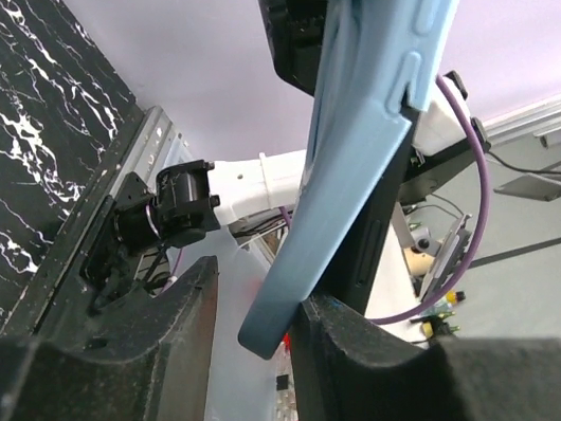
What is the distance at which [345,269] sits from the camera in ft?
0.392

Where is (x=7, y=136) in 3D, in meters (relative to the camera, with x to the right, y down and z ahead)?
(-0.285, -0.077, 0.415)

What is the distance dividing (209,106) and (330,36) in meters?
0.655

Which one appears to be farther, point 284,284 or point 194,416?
point 284,284

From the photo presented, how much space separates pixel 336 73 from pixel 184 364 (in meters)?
0.074

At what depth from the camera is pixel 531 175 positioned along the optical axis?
61.0 centimetres

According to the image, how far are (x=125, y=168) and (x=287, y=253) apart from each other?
1.773 feet

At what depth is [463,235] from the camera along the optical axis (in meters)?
0.741

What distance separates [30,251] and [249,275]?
1.667ft

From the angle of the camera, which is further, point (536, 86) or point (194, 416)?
point (536, 86)

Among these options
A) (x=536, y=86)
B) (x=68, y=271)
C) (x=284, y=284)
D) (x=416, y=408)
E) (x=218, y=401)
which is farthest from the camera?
(x=536, y=86)

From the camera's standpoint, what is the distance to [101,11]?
0.611 meters

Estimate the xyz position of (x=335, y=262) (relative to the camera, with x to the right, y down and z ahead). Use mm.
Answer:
(15, 15, 120)

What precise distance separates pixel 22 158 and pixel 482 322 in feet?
8.929

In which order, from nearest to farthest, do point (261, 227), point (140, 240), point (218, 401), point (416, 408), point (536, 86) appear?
point (416, 408) < point (140, 240) < point (218, 401) < point (536, 86) < point (261, 227)

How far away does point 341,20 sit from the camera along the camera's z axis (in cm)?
10.3

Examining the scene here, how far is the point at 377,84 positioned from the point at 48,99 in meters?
0.514

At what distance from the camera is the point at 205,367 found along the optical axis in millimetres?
106

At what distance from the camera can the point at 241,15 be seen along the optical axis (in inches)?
24.58

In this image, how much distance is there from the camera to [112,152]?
0.577m

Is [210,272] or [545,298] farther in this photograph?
[545,298]

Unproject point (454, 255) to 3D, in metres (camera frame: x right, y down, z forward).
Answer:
(0.300, 0.078, 0.733)

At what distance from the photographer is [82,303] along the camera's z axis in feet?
1.432
